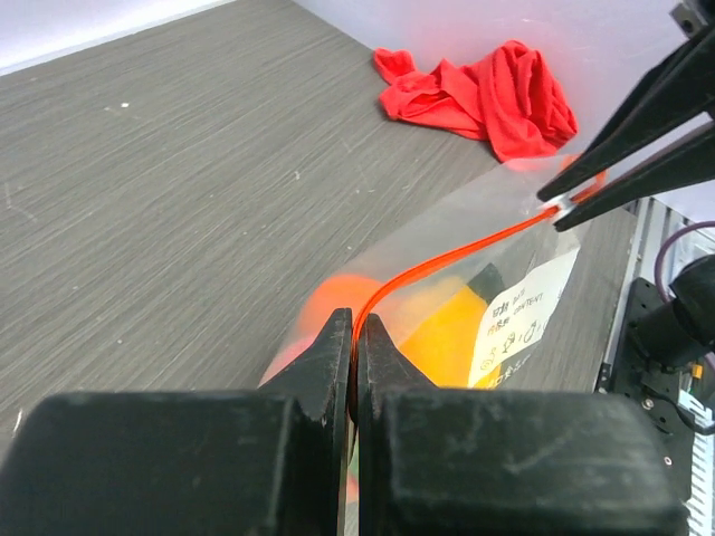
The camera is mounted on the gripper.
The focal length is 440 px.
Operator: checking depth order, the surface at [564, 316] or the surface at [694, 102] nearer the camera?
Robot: the surface at [694, 102]
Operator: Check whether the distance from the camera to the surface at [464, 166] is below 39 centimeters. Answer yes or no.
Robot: no
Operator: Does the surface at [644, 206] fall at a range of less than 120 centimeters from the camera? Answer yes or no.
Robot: yes
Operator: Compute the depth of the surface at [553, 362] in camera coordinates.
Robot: 45.5 centimeters
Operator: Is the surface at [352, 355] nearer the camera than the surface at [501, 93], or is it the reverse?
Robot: the surface at [352, 355]
